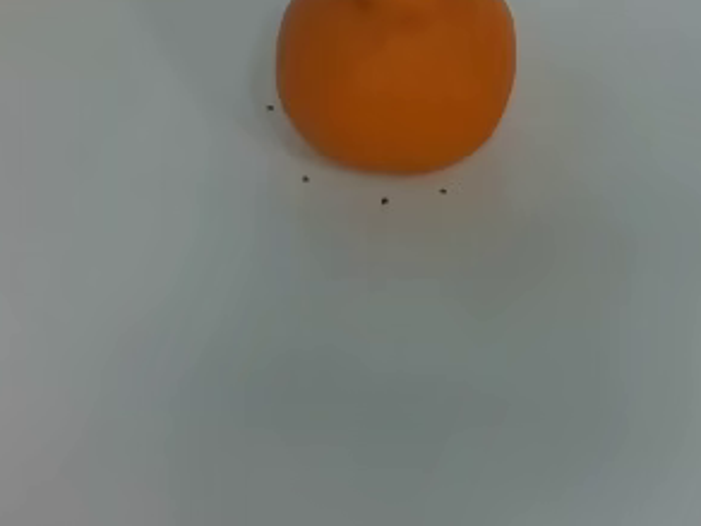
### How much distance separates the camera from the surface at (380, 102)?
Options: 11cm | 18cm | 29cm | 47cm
47cm

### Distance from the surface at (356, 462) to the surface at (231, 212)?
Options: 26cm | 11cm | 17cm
11cm

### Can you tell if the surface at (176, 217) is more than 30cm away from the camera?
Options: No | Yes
Yes

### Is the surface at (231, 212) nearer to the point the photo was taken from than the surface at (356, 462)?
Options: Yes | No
No

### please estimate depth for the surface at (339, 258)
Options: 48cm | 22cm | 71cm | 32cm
48cm

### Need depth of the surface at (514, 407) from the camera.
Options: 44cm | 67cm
44cm

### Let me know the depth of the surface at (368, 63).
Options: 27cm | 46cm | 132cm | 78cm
46cm

